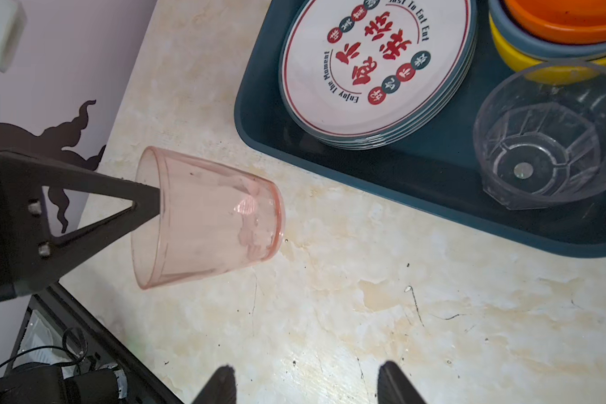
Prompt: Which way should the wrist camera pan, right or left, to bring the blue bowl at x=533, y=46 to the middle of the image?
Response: Right.

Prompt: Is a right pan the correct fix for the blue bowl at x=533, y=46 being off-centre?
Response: Yes.

